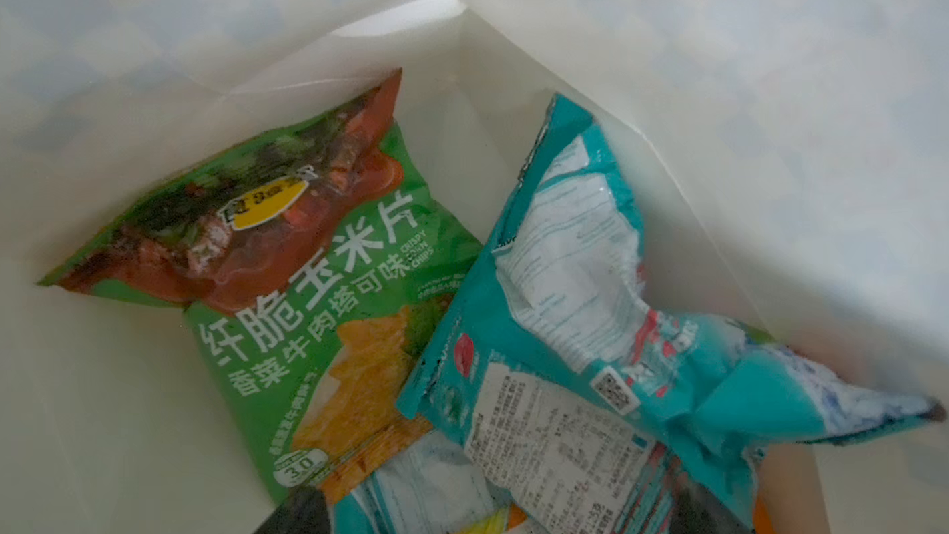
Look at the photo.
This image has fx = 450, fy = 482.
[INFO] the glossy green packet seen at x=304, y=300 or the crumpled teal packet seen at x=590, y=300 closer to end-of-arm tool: crumpled teal packet
